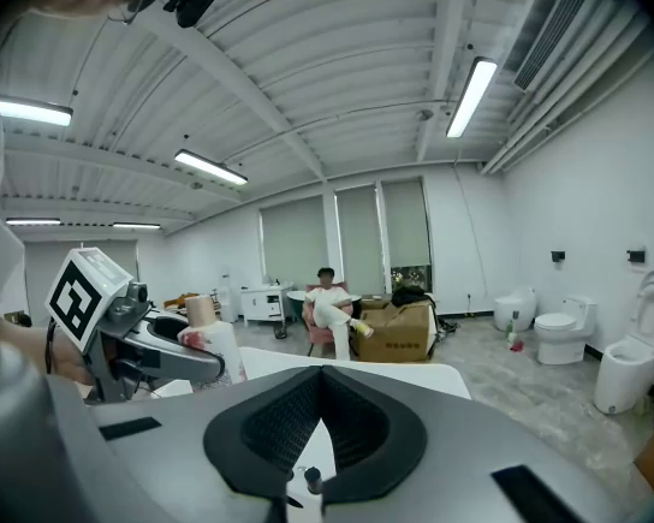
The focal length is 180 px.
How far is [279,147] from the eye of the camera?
2306 millimetres

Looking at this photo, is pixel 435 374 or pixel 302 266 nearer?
pixel 435 374

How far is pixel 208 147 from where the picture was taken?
1.94 meters

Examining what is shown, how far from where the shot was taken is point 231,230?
12.725 feet

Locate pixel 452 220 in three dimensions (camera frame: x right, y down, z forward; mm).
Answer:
(2085, -711, 2649)

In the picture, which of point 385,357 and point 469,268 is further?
point 469,268

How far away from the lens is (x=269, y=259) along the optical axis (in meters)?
3.69

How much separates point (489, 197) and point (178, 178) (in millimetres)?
4983

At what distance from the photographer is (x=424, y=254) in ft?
9.56

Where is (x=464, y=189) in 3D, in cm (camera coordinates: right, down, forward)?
(231.8, -126.2, 255.1)

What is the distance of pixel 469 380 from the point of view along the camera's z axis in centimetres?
116.1

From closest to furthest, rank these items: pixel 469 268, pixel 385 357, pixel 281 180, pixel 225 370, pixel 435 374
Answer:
pixel 225 370 → pixel 435 374 → pixel 385 357 → pixel 469 268 → pixel 281 180

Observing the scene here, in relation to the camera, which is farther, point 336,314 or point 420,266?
point 420,266

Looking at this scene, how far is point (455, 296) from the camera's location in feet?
8.63

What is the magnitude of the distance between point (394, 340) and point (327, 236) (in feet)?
7.12

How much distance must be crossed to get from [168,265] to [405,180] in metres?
6.59

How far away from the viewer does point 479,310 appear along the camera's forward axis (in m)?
2.46

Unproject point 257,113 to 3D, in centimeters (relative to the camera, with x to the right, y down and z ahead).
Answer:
(-66.3, -143.8, 144.3)

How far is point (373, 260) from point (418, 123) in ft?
7.30

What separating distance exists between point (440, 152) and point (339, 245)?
7.726 feet

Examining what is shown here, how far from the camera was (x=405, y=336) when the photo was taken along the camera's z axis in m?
1.66

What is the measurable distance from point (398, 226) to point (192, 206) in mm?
4463

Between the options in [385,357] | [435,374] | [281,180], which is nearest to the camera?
[435,374]
